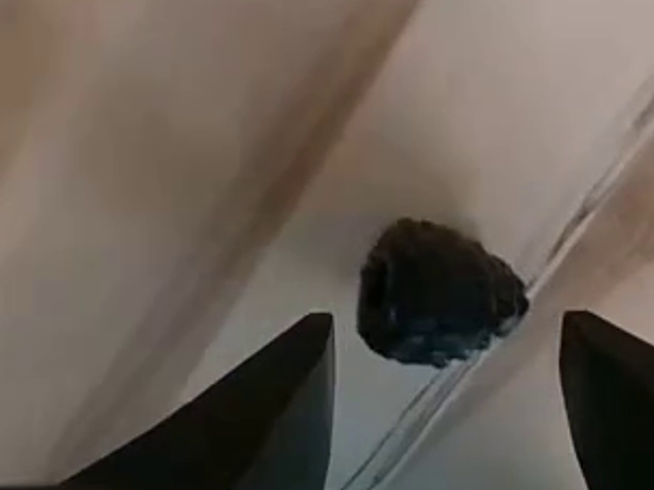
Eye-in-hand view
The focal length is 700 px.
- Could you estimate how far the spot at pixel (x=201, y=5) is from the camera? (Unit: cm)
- about 10.8 centimetres
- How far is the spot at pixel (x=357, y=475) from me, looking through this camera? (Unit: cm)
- about 13.4 centimetres
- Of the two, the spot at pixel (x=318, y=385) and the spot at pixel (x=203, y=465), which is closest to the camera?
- the spot at pixel (x=203, y=465)
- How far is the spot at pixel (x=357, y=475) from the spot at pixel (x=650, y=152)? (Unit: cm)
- about 8.0 centimetres
